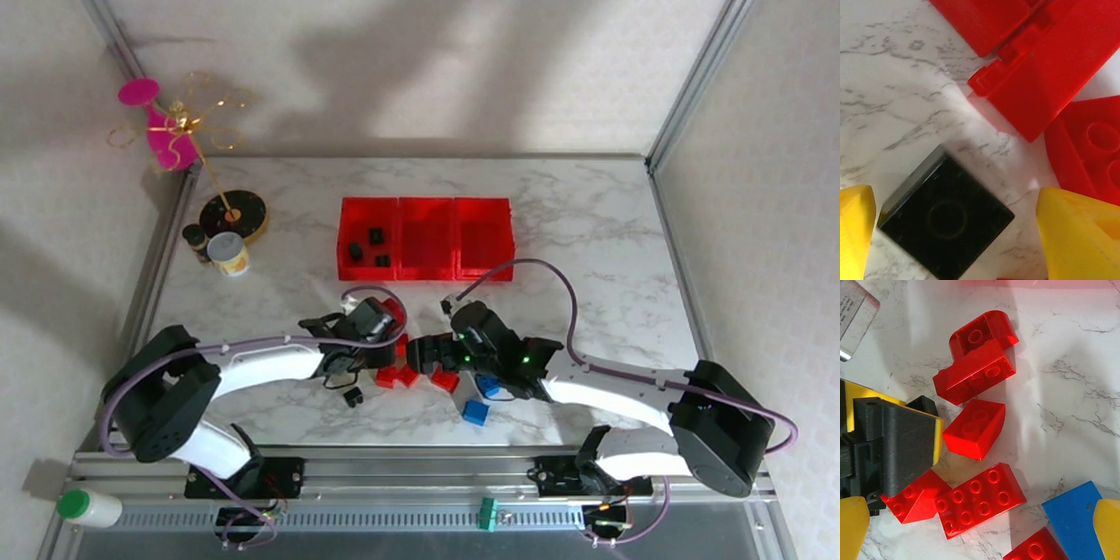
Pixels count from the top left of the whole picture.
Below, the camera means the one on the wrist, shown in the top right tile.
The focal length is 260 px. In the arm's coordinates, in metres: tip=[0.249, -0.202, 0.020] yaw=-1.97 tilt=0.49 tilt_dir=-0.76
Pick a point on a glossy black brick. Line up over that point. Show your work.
Glossy black brick: pixel (944, 223)
Spot straight below the gripper: (956, 199)
Gap right in the image ≈ -0.005 m
Gap up in the image ≈ -0.003 m
Image right, in the arm's axes = (cos(yaw), sin(yaw)) = (cos(-1.97), sin(-1.97)) = (-0.389, -0.921)
Image up, in the arm's axes = (-sin(yaw), cos(yaw)) = (0.921, -0.389)
Move = gap right * image right + gap up * image up = -0.005 * (-0.389, -0.921) + (-0.003) * (0.921, -0.389) = (-0.001, 0.006) m
New position = tip + move = (0.249, -0.202) + (-0.001, 0.006) = (0.248, -0.196) m
Length of the move = sqrt((-0.001)^2 + 0.006^2) = 0.006 m
Lined up to begin with (within 0.02 m)? 0.006 < 0.02, so yes
